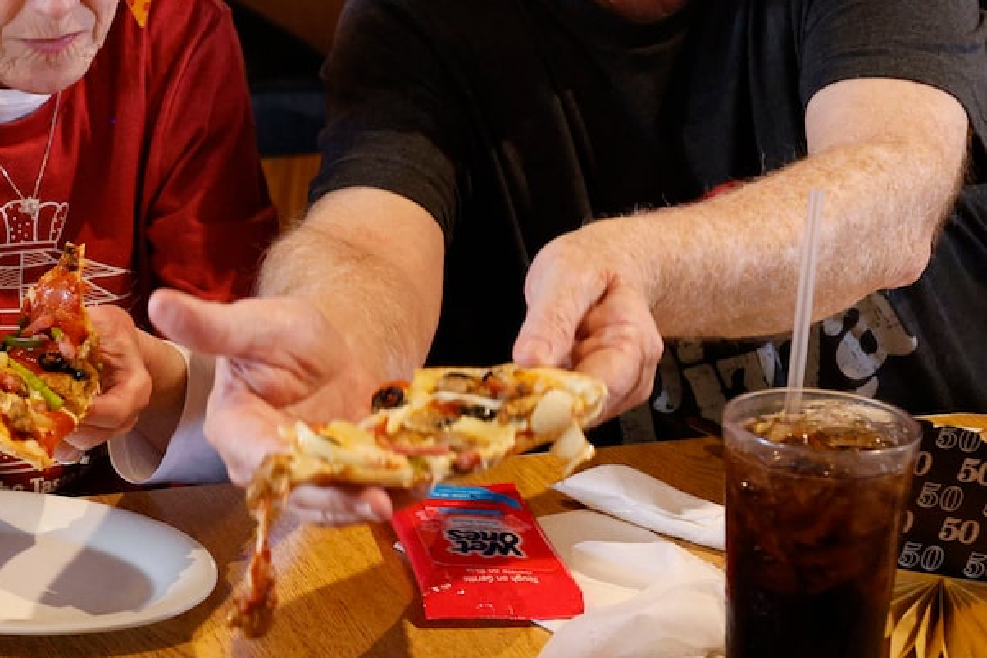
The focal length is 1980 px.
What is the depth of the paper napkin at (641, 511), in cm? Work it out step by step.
Endpoints: (556, 484), (725, 544)
Physical size ≈ 15.1 cm
Apparent size = √((725 − 556)² + (544 − 484)²) = 179 px
Distance from the camera = focal length × physical size / apparent size = 1980 × 15.1 / 179 = 167.0 cm
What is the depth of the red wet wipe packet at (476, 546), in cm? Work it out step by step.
Endpoints: (393, 517), (582, 613)
Physical size ≈ 17.0 cm
Apparent size = √((582 − 393)² + (613 − 517)²) = 212 px
Distance from the camera = focal length × physical size / apparent size = 1980 × 17.0 / 212 = 158.8 cm
